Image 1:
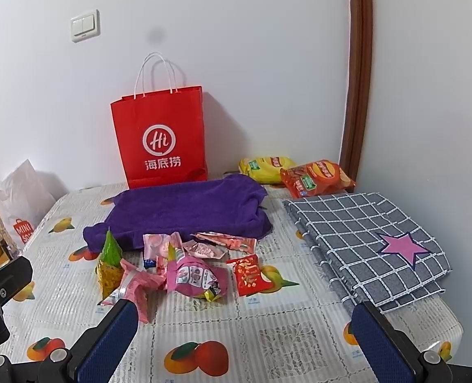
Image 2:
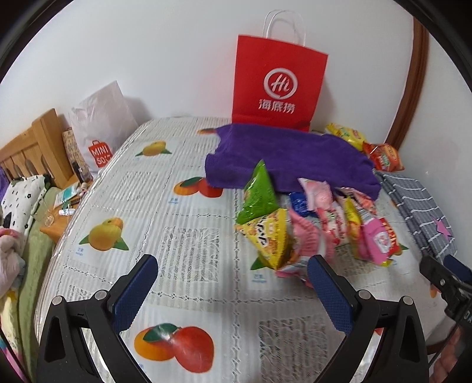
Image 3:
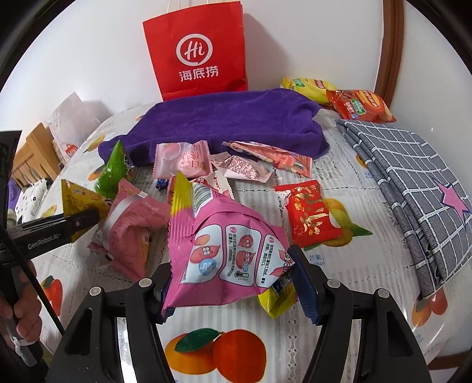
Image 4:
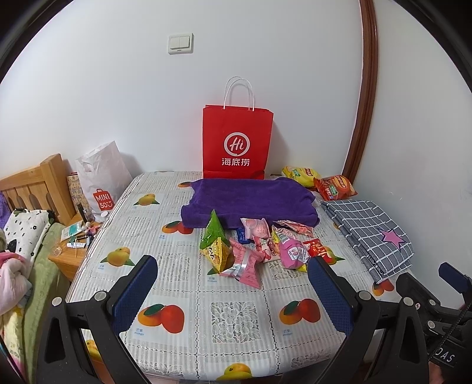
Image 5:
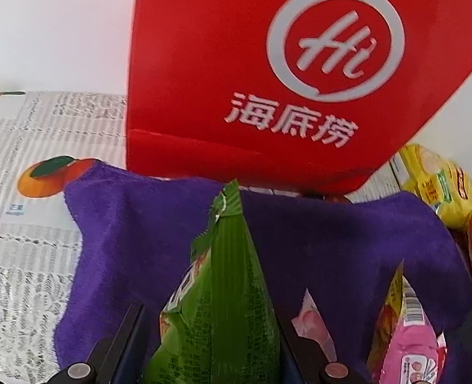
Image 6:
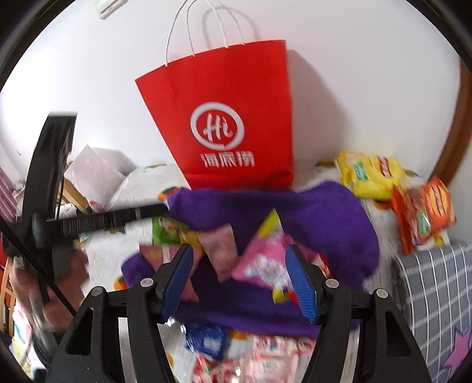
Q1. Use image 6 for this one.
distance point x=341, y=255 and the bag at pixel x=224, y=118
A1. 25.9 cm

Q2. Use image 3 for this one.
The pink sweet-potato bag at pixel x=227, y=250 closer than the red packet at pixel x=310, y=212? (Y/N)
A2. Y

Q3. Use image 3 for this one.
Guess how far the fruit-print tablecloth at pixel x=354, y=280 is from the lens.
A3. 13.5 cm

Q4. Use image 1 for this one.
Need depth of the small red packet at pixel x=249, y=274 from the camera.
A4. 37.8 cm

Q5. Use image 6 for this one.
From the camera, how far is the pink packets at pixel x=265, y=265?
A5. 19.8 cm

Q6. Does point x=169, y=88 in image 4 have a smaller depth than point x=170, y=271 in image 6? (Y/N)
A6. N

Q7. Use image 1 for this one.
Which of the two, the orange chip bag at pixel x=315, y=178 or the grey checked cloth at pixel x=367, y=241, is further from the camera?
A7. the orange chip bag

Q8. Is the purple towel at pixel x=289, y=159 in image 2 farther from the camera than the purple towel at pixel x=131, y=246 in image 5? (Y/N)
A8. Y

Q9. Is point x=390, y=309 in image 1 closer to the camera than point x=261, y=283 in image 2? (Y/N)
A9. N

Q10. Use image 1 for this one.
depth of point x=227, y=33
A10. 61.0 cm

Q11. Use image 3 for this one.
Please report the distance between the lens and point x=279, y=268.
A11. 9.0 cm

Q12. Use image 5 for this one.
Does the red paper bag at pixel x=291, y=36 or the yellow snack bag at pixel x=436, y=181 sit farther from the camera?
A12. the yellow snack bag

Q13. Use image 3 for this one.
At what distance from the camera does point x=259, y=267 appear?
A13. 8.9 cm

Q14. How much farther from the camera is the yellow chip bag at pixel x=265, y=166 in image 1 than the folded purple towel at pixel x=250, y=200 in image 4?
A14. 14.4 cm

